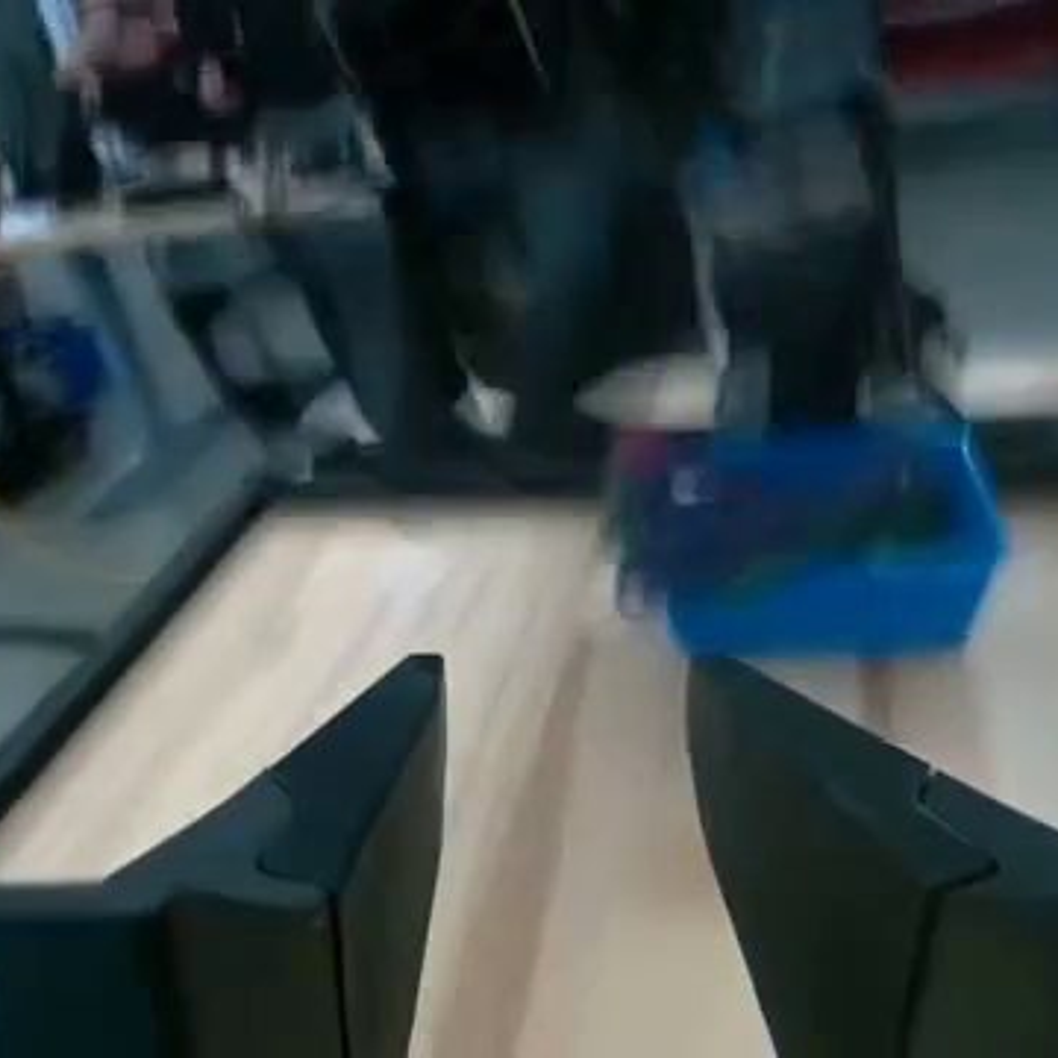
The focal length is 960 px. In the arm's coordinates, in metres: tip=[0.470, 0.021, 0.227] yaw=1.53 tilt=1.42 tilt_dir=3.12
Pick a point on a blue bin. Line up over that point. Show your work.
Blue bin: pixel (886, 603)
Spot straight below the gripper: below the picture
Error right in the picture ≈ 0.132 m
Error up in the picture ≈ 0.256 m
Picture right, in the arm's axes = (cos(yaw), sin(yaw)) = (cos(1.53), sin(1.53)) = (0.041, 0.999)
Picture up, in the arm's axes = (-sin(yaw), cos(yaw)) = (-0.999, 0.041)
Move = error right × picture right + error up × picture up = 0.132 × (0.041, 0.999) + 0.256 × (-0.999, 0.041) = (-0.250, 0.142) m
Target = tip + move = (0.470, 0.021) + (-0.250, 0.142) = (0.220, 0.163) m
Length of the move = √((-0.250)² + 0.142²) = 0.288 m
Lined up already (within 0.02 m)? 0.288 ≥ 0.02, so no
